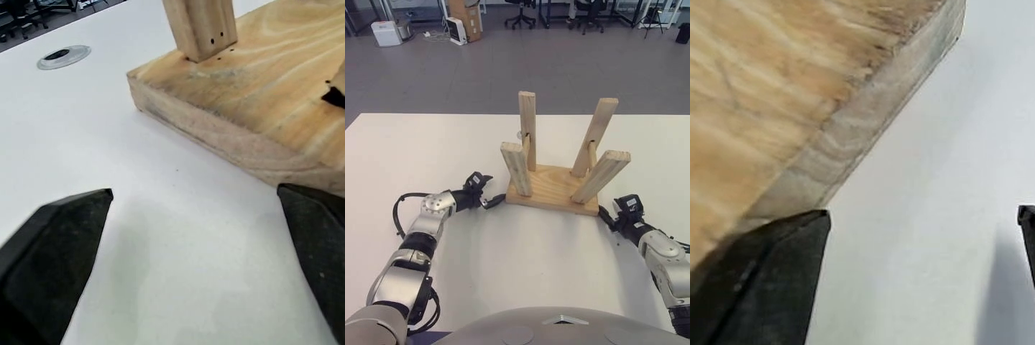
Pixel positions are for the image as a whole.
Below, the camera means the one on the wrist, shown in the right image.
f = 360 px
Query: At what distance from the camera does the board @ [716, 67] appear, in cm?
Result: About 11.9 centimeters.
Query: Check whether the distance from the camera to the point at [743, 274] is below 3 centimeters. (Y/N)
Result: N
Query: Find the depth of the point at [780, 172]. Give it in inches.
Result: Estimated at 3.7 inches.
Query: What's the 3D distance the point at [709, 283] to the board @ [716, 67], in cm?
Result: Looks like 7.4 centimeters.
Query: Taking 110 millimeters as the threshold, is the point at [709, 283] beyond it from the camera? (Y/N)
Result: N
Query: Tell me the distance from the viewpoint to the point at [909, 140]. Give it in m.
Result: Roughly 0.134 meters.
